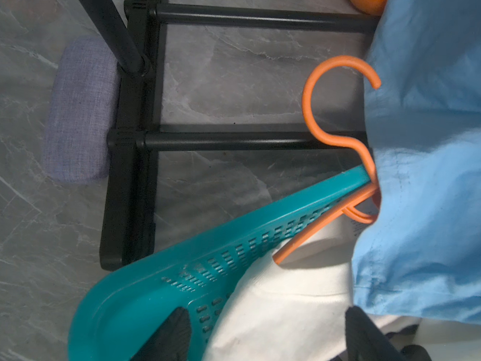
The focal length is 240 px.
Query: What's the depth to the teal basket at (190, 275)? Roughly is fine. Tell me briefly.
Result: I'd estimate 7 inches.
